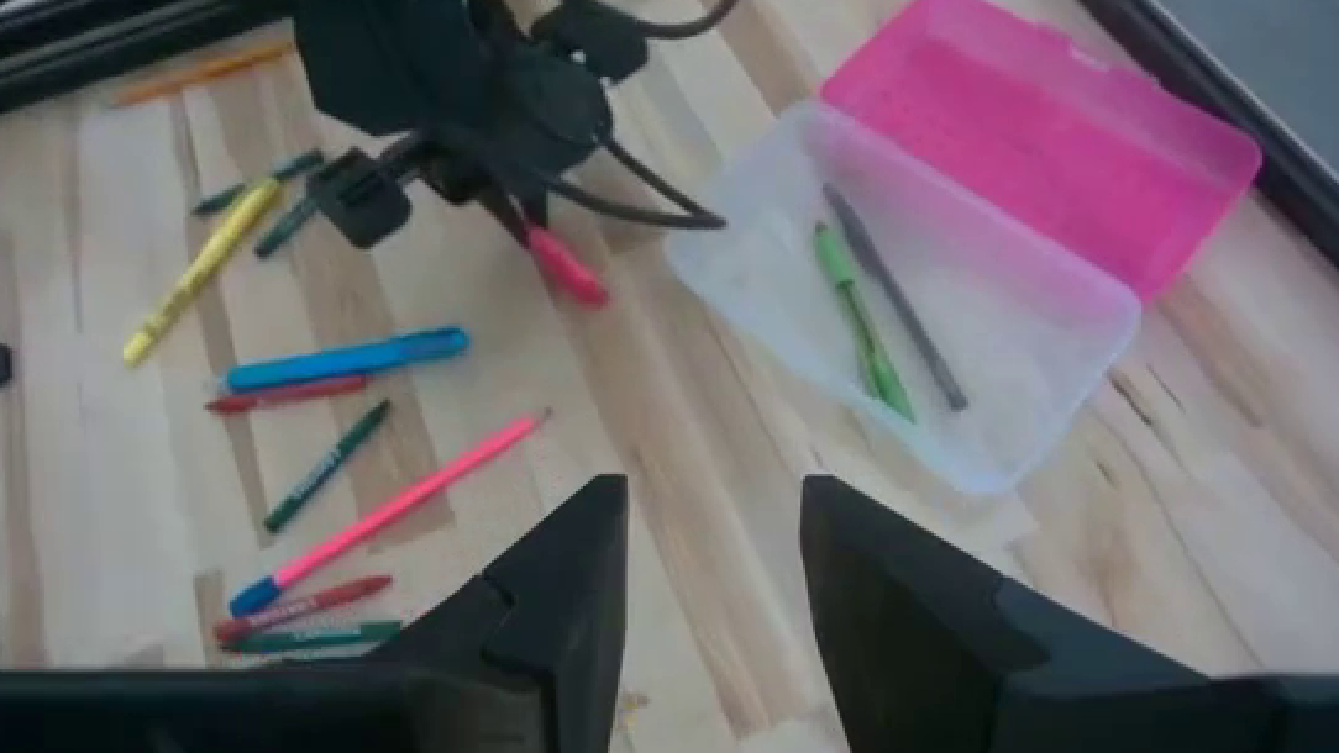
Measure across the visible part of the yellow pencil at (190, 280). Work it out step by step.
Real span ≈ 13.8 cm
Endpoints: (126, 361), (273, 178)
Span in pixels = √((273 − 126)² + (361 − 178)²) = 235 px
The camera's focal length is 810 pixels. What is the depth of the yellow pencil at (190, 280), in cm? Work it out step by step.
Distance = focal length × real span ÷ span in pixels = 810 × 13.8 ÷ 235 = 47.6 cm
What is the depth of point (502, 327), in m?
0.453
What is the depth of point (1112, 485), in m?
0.393
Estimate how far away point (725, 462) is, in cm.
41.1
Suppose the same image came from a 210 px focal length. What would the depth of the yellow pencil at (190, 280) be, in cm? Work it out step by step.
Distance = focal length × real span ÷ span in pixels = 210 × 13.8 ÷ 235 = 12.3 cm
